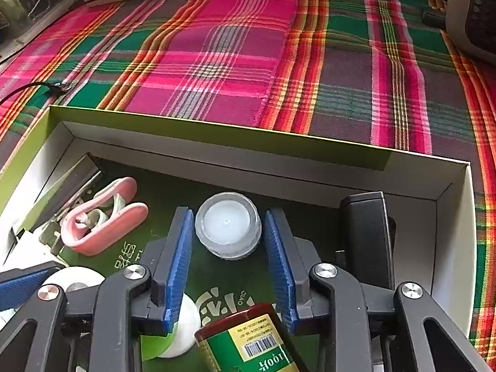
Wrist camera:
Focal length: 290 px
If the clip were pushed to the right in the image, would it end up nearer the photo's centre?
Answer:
Yes.
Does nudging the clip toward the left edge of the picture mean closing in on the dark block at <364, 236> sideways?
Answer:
No.
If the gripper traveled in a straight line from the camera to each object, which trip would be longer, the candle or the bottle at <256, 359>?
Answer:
The candle.
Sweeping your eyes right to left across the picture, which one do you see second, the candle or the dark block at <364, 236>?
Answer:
The candle.
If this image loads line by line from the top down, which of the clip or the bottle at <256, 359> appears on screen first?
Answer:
The clip.
